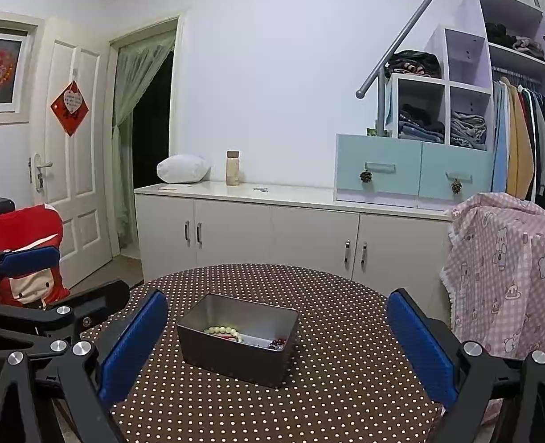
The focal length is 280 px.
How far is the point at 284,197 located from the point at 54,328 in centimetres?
115.2

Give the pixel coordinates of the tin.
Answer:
[238, 339]

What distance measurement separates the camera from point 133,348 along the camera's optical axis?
0.08 meters

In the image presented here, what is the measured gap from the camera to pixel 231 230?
4.082 ft

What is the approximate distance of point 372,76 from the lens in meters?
1.03

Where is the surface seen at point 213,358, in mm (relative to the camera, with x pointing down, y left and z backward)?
(172, 74, -310)

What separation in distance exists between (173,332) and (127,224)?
2.43m

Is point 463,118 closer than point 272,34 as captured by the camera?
Yes

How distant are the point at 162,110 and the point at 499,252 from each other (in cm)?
247.6

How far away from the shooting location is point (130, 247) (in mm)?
2497

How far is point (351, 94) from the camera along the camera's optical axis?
1367mm

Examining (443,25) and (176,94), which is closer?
(443,25)

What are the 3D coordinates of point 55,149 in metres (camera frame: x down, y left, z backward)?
(-0.494, 1.529, -1.449)

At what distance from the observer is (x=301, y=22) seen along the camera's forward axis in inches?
52.54

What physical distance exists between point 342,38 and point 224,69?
759 mm

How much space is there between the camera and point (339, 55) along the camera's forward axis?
1.33 m

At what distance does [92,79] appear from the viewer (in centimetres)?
167.6

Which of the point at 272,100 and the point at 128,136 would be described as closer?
the point at 272,100
